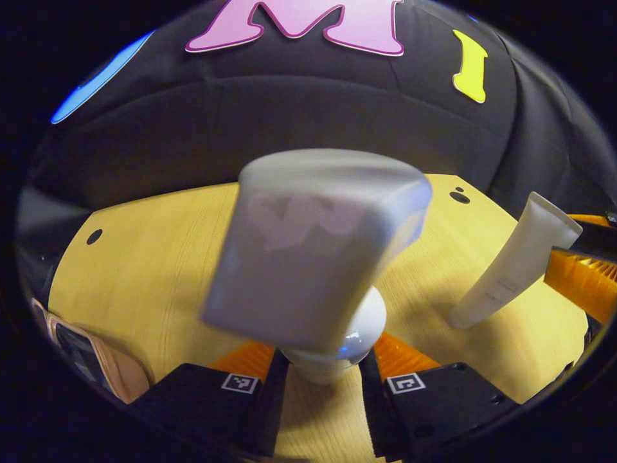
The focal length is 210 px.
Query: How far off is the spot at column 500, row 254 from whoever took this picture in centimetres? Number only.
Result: 10.9
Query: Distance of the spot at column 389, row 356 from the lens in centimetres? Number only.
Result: 8.8
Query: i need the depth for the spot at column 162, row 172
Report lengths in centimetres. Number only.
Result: 33.2
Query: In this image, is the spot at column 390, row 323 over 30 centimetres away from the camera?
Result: No.
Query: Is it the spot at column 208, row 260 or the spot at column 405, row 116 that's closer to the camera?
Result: spot at column 208, row 260
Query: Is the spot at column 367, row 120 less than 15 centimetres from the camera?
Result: No.
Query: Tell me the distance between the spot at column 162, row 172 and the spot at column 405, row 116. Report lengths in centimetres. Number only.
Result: 51.3
